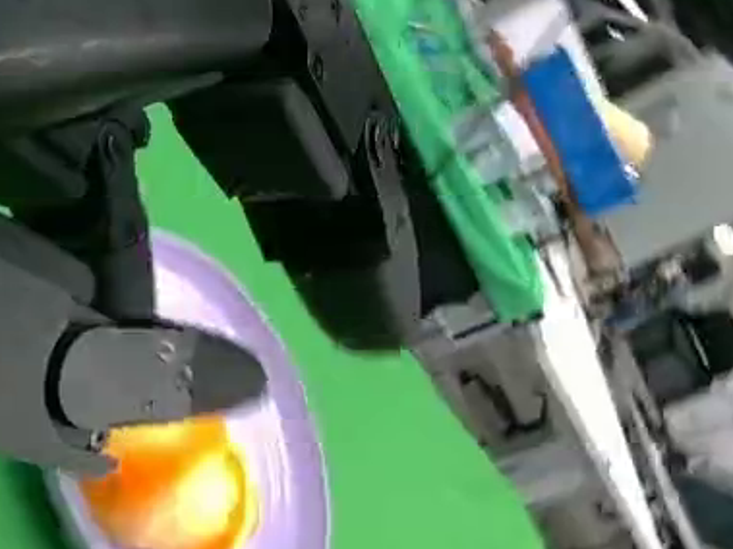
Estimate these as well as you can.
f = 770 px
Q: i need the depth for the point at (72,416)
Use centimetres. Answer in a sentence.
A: The estimated depth of the point at (72,416) from the camera is 11.2 centimetres.
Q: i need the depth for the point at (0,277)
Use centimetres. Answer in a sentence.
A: The estimated depth of the point at (0,277) from the camera is 10.1 centimetres.
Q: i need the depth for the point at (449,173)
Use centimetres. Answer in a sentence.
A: The estimated depth of the point at (449,173) from the camera is 99.5 centimetres.
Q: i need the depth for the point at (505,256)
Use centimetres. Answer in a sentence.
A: The estimated depth of the point at (505,256) from the camera is 104.1 centimetres.
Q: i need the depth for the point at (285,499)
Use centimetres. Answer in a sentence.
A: The estimated depth of the point at (285,499) from the camera is 40.5 centimetres.
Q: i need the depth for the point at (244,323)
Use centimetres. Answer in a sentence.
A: The estimated depth of the point at (244,323) from the camera is 43.2 centimetres.
